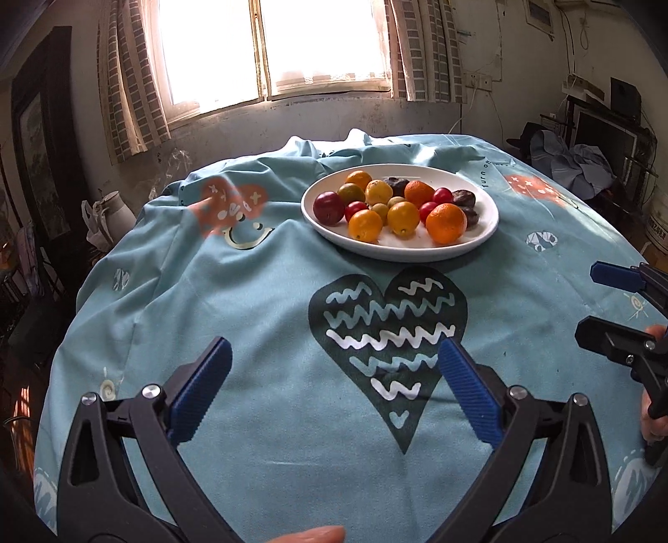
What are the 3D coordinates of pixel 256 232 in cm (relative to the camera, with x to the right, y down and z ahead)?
(-10.4, -4.4, 33.5)

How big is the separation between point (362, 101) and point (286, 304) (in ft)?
3.49

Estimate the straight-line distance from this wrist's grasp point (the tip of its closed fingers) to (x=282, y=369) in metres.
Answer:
0.08

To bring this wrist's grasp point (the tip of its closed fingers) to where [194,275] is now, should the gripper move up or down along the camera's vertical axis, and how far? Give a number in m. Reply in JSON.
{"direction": "up", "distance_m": 0.023}

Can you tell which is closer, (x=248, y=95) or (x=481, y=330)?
(x=481, y=330)

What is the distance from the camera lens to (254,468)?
0.394 ft

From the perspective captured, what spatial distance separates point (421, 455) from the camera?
120mm

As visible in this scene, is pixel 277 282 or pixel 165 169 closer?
pixel 277 282

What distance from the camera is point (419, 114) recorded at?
1011mm

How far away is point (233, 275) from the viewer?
0.26 metres

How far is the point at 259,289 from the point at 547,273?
0.32 metres

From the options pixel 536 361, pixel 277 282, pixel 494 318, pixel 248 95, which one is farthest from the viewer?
pixel 248 95

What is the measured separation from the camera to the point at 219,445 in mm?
131

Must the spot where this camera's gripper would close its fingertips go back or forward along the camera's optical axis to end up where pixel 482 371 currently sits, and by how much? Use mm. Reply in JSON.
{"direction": "back", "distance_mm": 51}

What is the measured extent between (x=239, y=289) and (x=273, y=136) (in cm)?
97.8

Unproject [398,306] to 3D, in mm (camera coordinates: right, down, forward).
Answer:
(56, 36, 216)

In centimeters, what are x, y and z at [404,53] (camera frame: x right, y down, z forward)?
(25.8, -77.1, 67.2)

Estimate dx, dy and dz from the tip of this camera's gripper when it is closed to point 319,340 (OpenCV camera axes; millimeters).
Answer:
(-12, 26, 69)

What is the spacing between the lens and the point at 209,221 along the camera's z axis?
332 millimetres

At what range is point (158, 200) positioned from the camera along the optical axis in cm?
42.0

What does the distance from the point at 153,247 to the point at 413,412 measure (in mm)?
335

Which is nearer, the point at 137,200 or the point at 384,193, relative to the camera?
the point at 384,193

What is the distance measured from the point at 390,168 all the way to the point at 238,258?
0.29 meters

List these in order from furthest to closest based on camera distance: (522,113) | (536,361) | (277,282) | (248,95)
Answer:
(522,113) → (248,95) → (277,282) → (536,361)

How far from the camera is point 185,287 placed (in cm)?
23.0

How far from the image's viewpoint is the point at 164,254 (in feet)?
0.88

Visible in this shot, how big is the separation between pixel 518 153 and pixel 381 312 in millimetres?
1361
